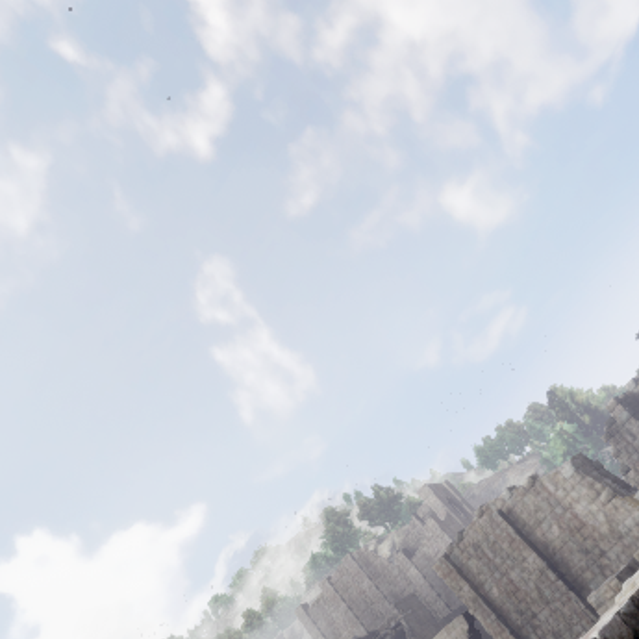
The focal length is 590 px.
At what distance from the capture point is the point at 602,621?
297 inches

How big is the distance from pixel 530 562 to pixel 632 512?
5910 mm

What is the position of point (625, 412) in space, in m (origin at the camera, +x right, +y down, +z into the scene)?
(17.13, 5.29, 32.14)

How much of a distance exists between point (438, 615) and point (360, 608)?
8.99m

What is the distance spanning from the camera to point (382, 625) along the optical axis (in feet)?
175

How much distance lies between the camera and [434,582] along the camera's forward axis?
5531cm

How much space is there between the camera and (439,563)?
32.2 meters

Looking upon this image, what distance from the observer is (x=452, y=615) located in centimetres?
4399

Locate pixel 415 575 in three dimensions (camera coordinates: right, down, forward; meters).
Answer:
(9.70, 25.68, 56.17)

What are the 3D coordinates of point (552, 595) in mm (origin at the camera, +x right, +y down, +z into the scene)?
(11405, 13493, 27033)

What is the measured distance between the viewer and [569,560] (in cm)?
2666

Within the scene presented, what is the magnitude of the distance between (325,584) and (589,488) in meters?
43.8

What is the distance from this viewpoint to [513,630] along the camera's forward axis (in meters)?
29.3

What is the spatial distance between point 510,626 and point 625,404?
13.9 meters

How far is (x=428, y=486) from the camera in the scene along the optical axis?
204 feet

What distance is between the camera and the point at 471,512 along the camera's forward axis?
208 feet

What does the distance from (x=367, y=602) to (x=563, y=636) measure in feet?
117

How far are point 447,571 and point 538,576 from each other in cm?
582
